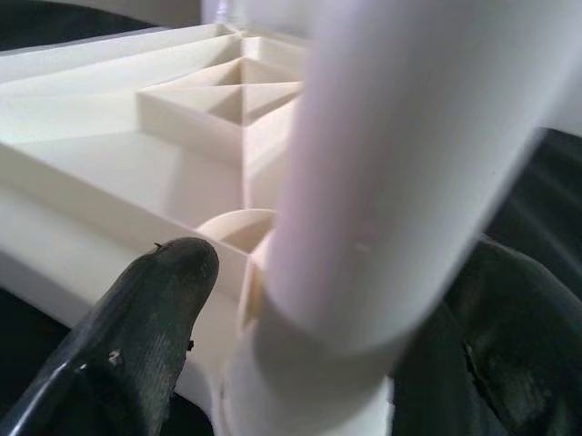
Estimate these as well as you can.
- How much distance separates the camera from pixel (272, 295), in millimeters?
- 80 mm, roughly.
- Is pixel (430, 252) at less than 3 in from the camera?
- Yes
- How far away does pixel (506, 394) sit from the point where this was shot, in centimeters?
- 6.5 cm or so.
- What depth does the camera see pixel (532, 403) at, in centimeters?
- I'd say 6.1 cm.
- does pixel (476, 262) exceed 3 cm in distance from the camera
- Yes
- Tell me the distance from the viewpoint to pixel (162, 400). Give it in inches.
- Somewhere near 2.6 in.
